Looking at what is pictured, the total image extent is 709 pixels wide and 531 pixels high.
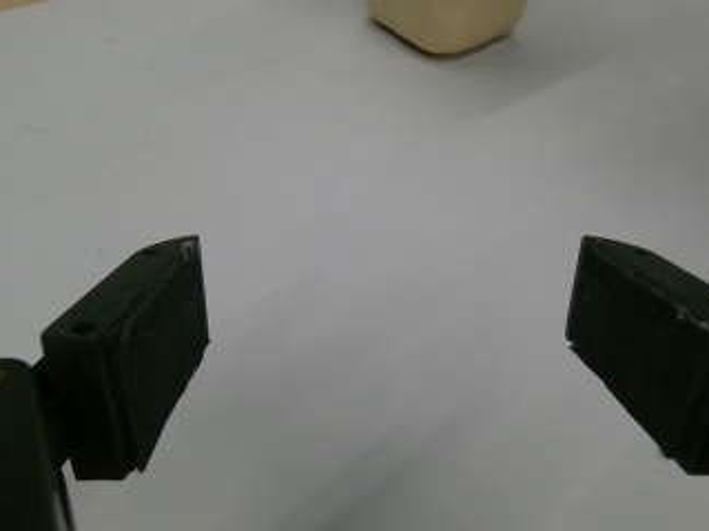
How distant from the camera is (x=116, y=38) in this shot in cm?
29.3

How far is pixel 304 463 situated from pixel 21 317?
0.376 feet

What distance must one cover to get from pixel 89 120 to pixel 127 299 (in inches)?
8.22

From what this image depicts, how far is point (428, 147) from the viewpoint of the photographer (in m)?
0.24

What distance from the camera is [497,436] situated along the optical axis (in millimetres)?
153

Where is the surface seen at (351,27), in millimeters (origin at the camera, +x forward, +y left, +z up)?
(316, 2, 157)

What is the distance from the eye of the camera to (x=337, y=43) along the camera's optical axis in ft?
0.99

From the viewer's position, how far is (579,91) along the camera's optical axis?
283 millimetres

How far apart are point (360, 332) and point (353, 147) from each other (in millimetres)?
106

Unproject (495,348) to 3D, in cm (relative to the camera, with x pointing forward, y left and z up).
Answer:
(17.3, -5.1, -3.0)

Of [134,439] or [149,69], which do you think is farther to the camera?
[149,69]

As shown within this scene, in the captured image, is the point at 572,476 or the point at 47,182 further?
the point at 47,182

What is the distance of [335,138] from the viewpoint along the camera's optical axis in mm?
243

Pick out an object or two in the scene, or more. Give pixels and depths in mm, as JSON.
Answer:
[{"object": "cup", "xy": [448, 25], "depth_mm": 273}]

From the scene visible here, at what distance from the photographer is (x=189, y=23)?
309 mm

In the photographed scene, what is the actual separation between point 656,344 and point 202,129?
222 millimetres

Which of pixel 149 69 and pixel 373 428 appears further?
pixel 149 69

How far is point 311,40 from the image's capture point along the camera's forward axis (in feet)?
0.99
